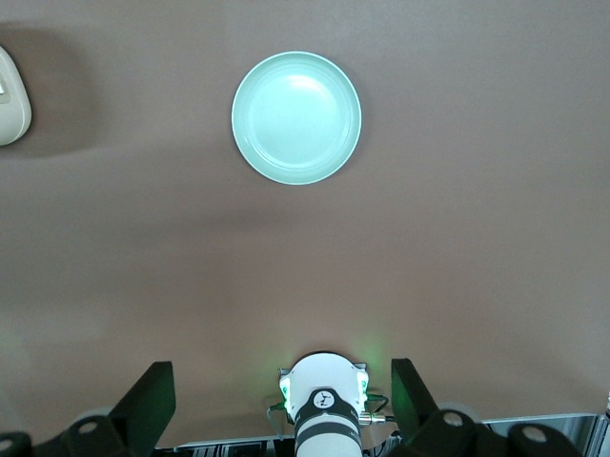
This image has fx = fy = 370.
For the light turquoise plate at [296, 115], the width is eight inches.
